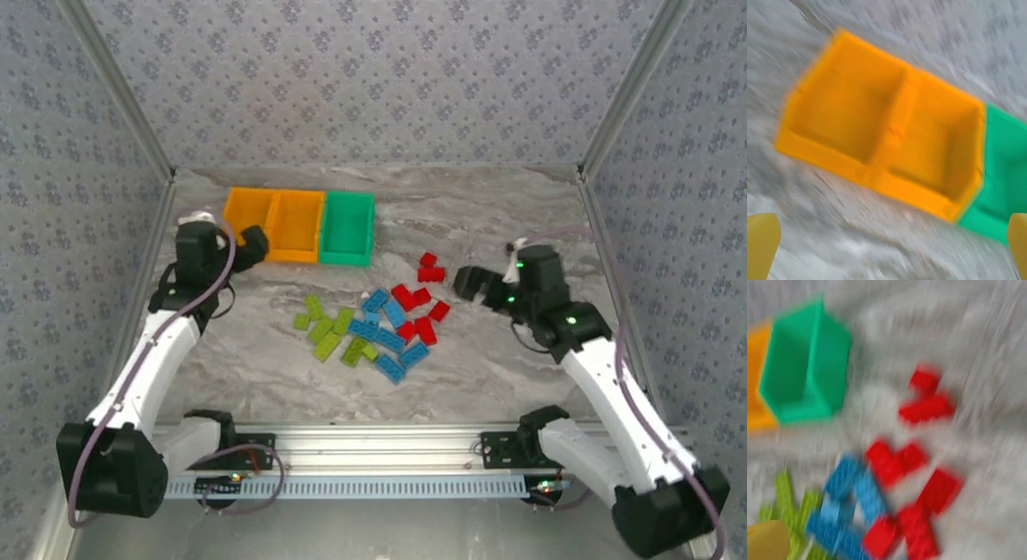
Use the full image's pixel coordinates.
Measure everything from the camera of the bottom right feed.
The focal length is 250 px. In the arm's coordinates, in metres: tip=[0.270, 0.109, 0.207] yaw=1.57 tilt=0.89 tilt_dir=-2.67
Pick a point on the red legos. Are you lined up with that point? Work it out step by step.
Red legos: at (918, 505)
Going straight down, the gripper lands at: (1004, 520)
Offset right in the picture ≈ -0.088 m
Offset up in the picture ≈ 0.017 m
Picture right, in the arm's axes = (cos(yaw), sin(yaw)) = (cos(1.57), sin(1.57)) = (0.001, 1.000)
Picture up, in the arm's axes = (-sin(yaw), cos(yaw)) = (-1.000, 0.001)
Move = offset right × picture right + offset up × picture up = -0.088 × (0.001, 1.000) + 0.017 × (-1.000, 0.001) = (-0.017, -0.088) m
Target = tip + move = (0.270, 0.109) + (-0.017, -0.088) = (0.253, 0.021) m
Distance to move = √((-0.017)² + (-0.088)²) = 0.090 m
Lined up (within 0.02 m)? 0.090 ≥ 0.02, so no
